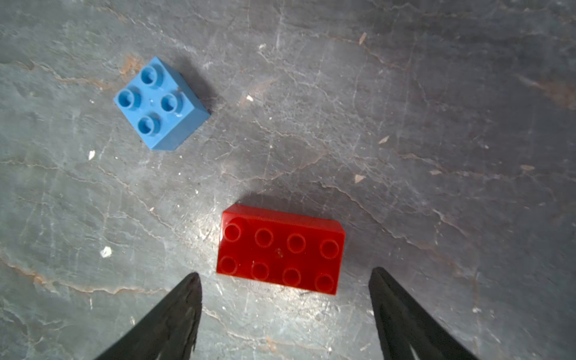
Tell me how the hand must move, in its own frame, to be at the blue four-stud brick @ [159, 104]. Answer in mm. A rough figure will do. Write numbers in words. sixty-two millimetres to the left, seventy-two millimetres up and forty-one millimetres forward
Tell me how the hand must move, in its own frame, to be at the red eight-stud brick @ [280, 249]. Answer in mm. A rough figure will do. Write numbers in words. two millimetres to the left, nine millimetres up and fourteen millimetres forward
